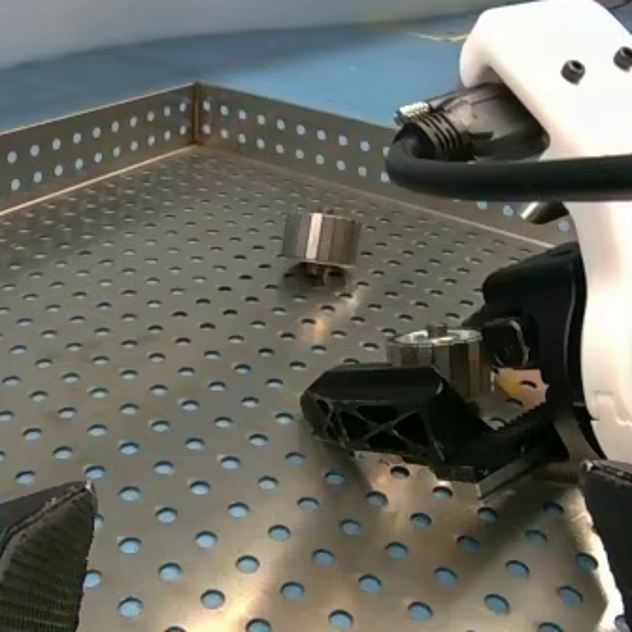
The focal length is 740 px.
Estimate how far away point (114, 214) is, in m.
0.400
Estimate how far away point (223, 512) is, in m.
0.225
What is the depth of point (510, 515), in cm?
22.7
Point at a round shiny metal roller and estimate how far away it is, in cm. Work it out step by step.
Location: (446, 348)
Opposite edges: (405, 334), (491, 374)
Apparent size = √((491 - 405)² + (374 - 334)²) = 95 px
Actual size ≈ 3.1 cm
Distance = focal length × actual size / apparent size = 740 × 3.1 / 95 = 24.1 cm
